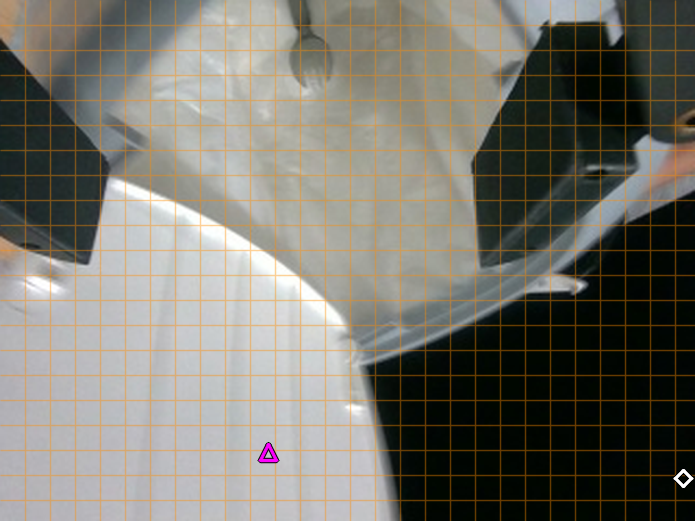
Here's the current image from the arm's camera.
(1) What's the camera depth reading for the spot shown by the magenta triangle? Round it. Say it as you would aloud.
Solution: Seventeen centimetres.
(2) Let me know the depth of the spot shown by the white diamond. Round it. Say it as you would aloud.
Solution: Sixty-six centimetres.
